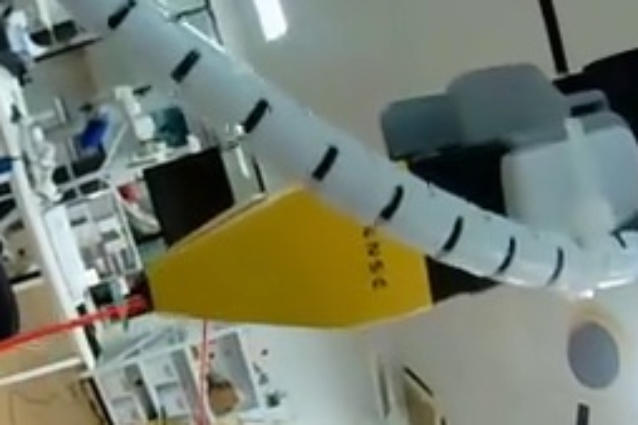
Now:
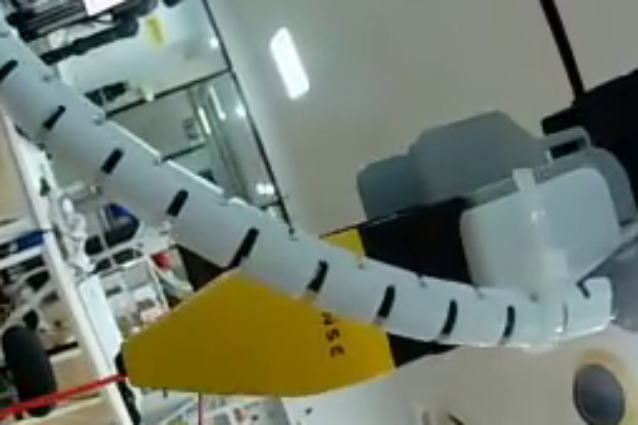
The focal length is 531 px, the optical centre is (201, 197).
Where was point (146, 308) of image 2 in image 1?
[111, 239]
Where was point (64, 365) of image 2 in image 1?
[26, 294]
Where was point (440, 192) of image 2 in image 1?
[477, 134]
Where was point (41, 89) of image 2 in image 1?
out of view
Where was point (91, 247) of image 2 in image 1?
[58, 177]
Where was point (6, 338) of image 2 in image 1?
out of view
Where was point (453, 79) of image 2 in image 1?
[434, 36]
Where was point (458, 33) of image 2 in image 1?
out of view
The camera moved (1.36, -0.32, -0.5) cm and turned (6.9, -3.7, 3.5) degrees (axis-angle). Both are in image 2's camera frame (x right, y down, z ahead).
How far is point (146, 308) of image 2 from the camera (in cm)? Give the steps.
Same point in image 1: (111, 239)
Lens distortion: small
Without the rotation = (111, 239) rotated by (-6.9, 3.7, -3.5) degrees = (149, 308)
Disparity in x = 149 - 146 = 3 px, too small to triangulate
Depth by eye: about 213.2 cm
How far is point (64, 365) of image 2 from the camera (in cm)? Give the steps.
Same point in image 1: (26, 294)
Lens distortion: too large to triangulate
Depth by eye: about 367.0 cm
